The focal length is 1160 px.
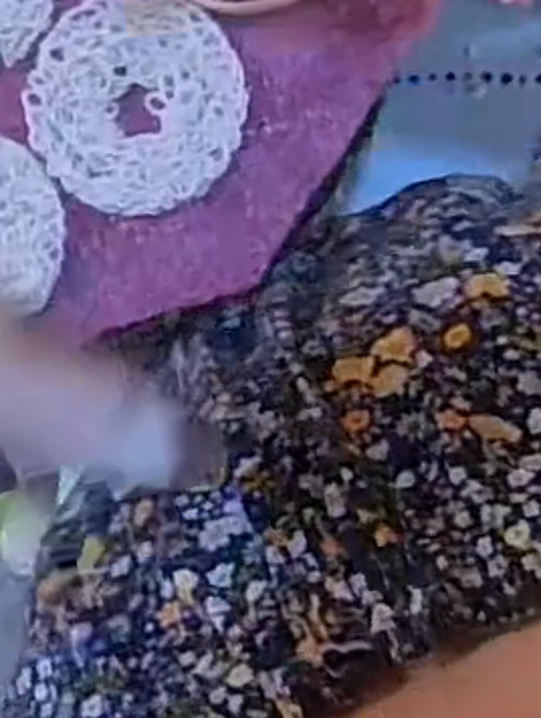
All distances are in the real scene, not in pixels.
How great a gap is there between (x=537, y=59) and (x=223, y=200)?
25.0 centimetres

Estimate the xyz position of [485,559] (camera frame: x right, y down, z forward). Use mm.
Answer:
(51, 48, 276)

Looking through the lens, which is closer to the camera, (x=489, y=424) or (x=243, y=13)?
(x=489, y=424)

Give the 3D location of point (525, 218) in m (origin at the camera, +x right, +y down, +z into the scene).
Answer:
(0.081, -0.044, 0.369)

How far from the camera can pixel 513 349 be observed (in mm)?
319

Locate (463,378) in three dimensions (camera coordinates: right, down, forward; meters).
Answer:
(0.053, 0.005, 0.320)

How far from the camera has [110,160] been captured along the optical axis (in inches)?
17.19

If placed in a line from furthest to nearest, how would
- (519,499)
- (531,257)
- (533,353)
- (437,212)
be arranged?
(437,212) → (531,257) → (533,353) → (519,499)

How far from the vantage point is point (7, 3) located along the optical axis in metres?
0.438

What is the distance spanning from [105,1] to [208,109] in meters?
0.056

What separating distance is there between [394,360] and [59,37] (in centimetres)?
19.3

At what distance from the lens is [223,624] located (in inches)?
12.03

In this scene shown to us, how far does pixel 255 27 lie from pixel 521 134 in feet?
0.740

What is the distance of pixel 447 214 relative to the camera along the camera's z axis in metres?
0.399

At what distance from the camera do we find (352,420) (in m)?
0.334

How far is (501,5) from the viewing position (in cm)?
60.6

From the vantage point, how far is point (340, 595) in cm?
29.0

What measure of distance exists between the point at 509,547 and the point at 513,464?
0.027 m

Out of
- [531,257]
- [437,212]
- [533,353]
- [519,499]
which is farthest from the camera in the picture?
[437,212]

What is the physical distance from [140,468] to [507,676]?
0.104 meters

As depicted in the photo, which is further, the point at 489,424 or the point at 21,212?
the point at 21,212

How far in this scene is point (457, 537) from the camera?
283 mm

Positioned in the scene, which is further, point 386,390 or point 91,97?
point 91,97
